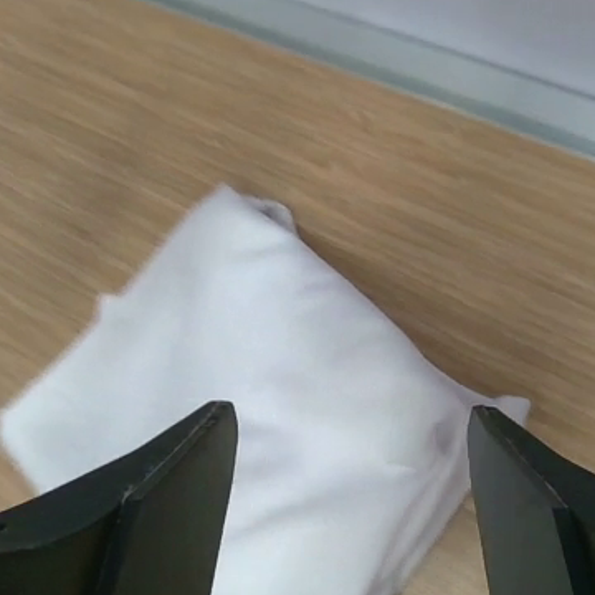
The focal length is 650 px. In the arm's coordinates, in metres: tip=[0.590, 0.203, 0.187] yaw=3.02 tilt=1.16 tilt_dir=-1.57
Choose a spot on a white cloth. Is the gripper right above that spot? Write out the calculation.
White cloth: at (351, 460)
Going straight down, the gripper lands at: (437, 467)
Gap right in the image ≈ -0.032 m
Gap up in the image ≈ 0.002 m
Image right, in the arm's axes = (cos(yaw), sin(yaw)) = (cos(3.02), sin(3.02)) = (-0.993, 0.121)
Image up, in the arm's axes = (-sin(yaw), cos(yaw)) = (-0.121, -0.993)
Move = gap right × image right + gap up × image up = -0.032 × (-0.993, 0.121) + 0.002 × (-0.121, -0.993) = (0.032, -0.006) m
Target = tip + move = (0.590, 0.203) + (0.032, -0.006) = (0.622, 0.197) m
Distance to move = √(0.032² + (-0.006)²) = 0.033 m
Lined up (within 0.02 m)? 0.033 ≥ 0.02, so no
